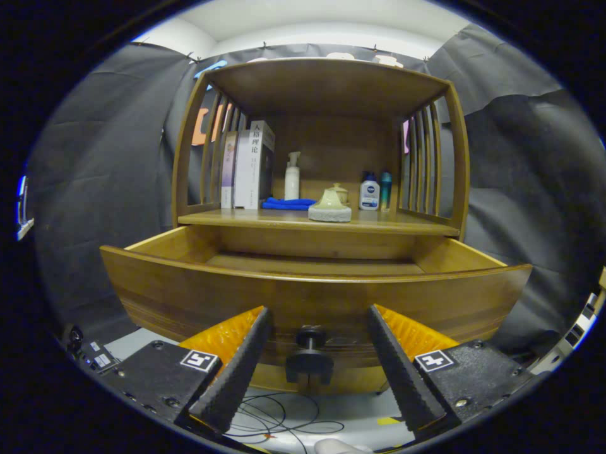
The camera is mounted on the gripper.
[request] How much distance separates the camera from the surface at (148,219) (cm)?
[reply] approximately 85.6 cm
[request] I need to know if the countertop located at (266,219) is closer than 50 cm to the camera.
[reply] yep
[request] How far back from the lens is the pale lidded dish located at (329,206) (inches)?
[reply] approximately 13.2 in
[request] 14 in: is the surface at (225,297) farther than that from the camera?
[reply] nope
